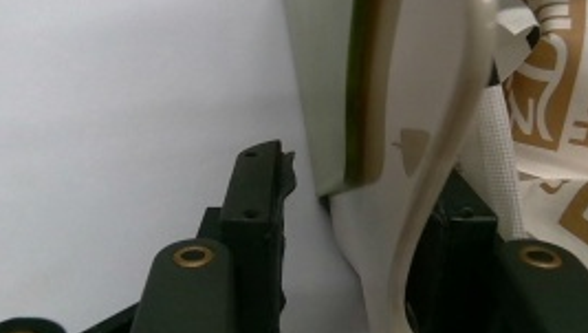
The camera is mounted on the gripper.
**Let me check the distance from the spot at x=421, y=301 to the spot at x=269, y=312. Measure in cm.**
2.6 centimetres

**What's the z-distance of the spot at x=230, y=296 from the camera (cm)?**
6.6 centimetres

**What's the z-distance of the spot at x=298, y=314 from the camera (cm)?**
13.5 centimetres

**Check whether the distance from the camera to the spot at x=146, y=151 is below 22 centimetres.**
Yes

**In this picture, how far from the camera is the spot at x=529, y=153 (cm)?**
15.8 centimetres

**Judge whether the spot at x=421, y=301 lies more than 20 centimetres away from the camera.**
No

